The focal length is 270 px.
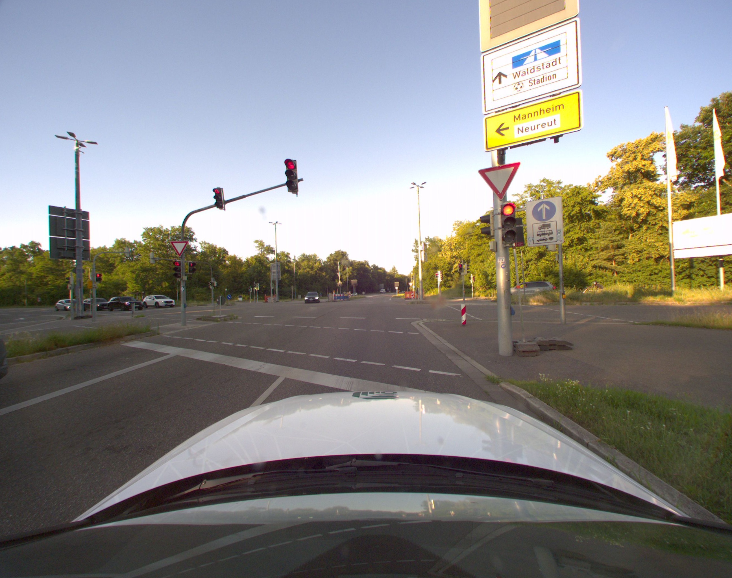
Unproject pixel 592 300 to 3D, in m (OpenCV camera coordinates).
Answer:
(13.22, 0.81, 16.37)

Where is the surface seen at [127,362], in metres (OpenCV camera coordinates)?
(-5.43, 1.66, 6.11)

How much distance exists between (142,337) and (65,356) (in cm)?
279

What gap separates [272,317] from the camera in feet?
52.4

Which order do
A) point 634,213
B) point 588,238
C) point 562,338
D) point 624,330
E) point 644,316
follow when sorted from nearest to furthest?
1. point 562,338
2. point 624,330
3. point 644,316
4. point 634,213
5. point 588,238

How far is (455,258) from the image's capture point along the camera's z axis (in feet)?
213

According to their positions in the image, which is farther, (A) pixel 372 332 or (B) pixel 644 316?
(B) pixel 644 316

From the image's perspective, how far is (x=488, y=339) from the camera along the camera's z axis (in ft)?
24.2

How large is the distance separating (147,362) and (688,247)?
25366mm

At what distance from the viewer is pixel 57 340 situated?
721 centimetres

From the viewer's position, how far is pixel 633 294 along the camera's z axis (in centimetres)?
1613

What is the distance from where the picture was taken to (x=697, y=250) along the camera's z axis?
15.2 meters

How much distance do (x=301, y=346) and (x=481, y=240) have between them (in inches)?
1983

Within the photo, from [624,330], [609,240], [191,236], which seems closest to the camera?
[624,330]

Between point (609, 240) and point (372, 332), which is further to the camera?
point (609, 240)

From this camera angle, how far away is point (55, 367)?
225 inches

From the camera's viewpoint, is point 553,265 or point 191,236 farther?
point 191,236

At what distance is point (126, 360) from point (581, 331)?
11877 millimetres

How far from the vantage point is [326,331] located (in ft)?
31.7

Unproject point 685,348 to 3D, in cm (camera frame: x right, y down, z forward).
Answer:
(634, 122, 552)

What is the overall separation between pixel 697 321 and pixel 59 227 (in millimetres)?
37525

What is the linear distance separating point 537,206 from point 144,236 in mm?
84409

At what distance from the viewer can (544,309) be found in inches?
572
